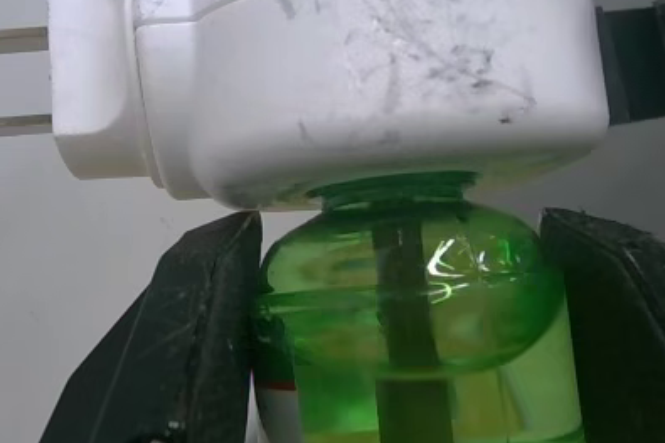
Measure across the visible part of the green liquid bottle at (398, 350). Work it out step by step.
Physical span ≈ 3.8 cm
Edges: (254, 369), (568, 329)
Apparent span = √((568 - 254)² + (369 - 329)²) = 317 px
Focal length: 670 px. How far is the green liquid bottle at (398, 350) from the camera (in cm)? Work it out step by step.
Distance from the camera = focal length × physical span / apparent span = 670 × 3.8 / 317 = 8.0 cm
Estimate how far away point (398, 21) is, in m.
0.07
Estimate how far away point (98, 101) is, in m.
0.08
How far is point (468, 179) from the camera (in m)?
0.08
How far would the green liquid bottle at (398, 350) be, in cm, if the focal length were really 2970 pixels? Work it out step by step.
Distance from the camera = focal length × physical span / apparent span = 2970 × 3.8 / 317 = 35.6 cm
